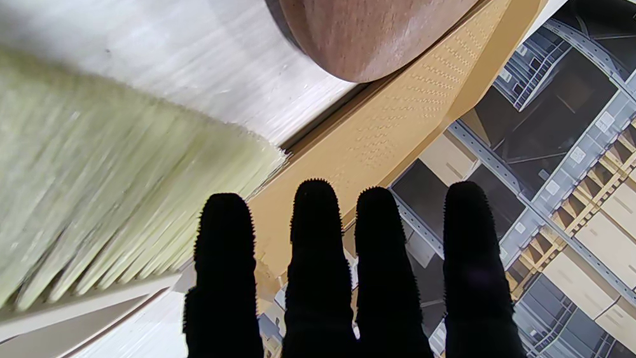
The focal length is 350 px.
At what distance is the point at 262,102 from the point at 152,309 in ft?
0.50

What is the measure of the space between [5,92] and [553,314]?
74.3 cm

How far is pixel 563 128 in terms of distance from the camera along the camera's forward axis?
621 mm

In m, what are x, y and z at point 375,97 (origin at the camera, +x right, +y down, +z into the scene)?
(0.036, -0.051, 0.218)

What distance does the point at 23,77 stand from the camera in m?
0.08

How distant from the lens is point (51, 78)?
3.31 inches

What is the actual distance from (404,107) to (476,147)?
1.336 feet

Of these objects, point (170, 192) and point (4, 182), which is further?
point (170, 192)

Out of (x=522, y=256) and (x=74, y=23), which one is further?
(x=522, y=256)

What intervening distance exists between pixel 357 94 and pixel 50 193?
0.17m

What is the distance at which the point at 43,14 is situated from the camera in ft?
0.26

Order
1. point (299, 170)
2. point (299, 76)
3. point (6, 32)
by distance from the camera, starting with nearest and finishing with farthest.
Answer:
point (6, 32) < point (299, 76) < point (299, 170)

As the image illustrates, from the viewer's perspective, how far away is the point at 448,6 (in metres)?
0.20

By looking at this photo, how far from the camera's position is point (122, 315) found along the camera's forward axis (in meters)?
0.16

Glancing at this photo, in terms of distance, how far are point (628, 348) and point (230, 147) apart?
0.75m

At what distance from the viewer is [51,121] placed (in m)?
0.09

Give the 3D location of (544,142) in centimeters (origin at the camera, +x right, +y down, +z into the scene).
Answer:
(41.8, -6.7, 62.6)

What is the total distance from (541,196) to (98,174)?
0.70 m

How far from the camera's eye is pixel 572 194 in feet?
1.98

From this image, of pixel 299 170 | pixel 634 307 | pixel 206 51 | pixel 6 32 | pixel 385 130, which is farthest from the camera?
pixel 634 307

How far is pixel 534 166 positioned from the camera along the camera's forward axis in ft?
2.05

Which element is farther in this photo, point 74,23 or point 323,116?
point 323,116

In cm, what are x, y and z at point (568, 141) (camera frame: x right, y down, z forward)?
(45.9, -6.9, 61.6)
